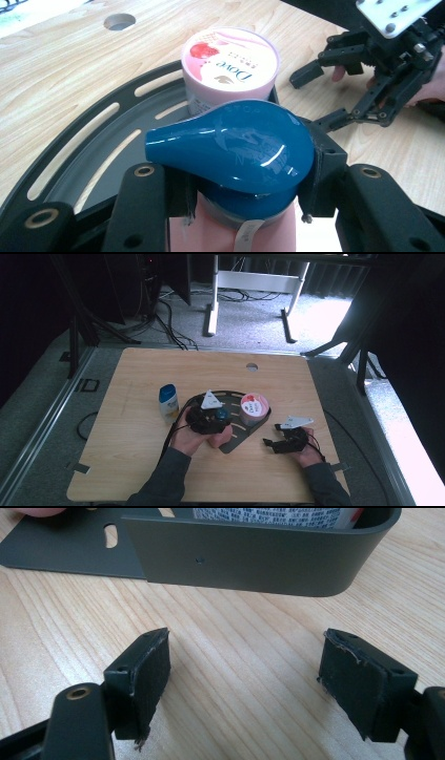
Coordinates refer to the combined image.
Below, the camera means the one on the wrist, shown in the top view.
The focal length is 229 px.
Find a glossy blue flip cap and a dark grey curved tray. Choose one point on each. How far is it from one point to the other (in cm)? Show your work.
Glossy blue flip cap: at (236, 143), depth ≈ 7.1 cm
Dark grey curved tray: at (67, 152), depth ≈ 22.0 cm
Offset in the image plane ≈ 15.7 cm
Depth offset = 22.0 − 7.1 = 14.9 cm
Distance = √(offset in the image plane² + depth offset²) = √(15.7² + 14.9²) = 21.6 cm
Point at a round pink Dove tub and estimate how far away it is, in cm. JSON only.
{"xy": [229, 65], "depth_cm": 21.4}
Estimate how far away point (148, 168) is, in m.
0.074
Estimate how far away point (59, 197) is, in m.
0.205
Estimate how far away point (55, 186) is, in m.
0.208
